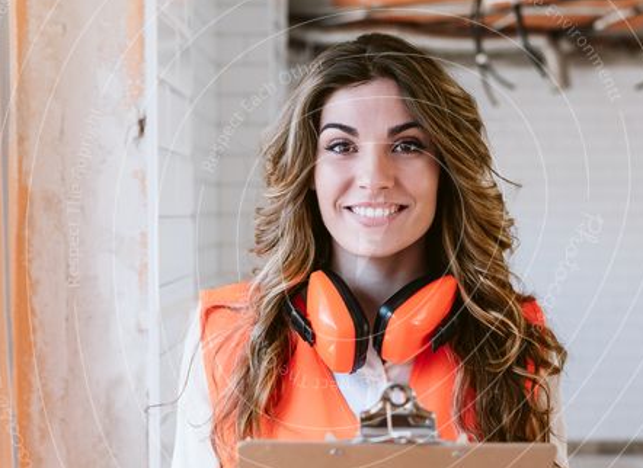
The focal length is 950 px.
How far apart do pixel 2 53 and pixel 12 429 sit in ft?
1.61

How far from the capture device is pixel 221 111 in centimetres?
220

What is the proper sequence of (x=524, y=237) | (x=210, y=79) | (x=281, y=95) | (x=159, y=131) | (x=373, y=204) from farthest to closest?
(x=524, y=237)
(x=281, y=95)
(x=210, y=79)
(x=159, y=131)
(x=373, y=204)

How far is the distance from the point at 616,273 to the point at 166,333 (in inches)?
156

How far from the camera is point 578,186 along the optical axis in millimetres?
4929

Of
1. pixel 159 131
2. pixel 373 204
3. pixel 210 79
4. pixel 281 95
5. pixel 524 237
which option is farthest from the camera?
pixel 524 237

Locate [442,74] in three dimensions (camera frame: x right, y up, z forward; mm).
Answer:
(141, 183, 1097)

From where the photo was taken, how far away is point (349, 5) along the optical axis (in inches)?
120

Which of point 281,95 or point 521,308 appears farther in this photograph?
point 281,95

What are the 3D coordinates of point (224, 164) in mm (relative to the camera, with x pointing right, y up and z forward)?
(-228, 162, 2267)

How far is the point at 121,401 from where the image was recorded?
1.28 m

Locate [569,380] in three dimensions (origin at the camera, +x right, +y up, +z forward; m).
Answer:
(1.23, -0.72, 4.61)

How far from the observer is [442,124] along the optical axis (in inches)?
42.4

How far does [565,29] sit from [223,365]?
3.57m

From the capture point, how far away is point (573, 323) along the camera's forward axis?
5.10 m

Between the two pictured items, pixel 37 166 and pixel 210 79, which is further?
pixel 210 79

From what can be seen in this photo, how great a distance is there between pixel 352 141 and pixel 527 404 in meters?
0.38

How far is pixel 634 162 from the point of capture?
4.93 m

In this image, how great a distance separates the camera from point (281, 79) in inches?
96.7

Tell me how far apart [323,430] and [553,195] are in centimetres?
409

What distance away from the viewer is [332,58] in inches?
43.2

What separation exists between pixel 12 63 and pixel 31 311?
0.32 m

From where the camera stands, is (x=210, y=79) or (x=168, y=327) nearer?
(x=168, y=327)
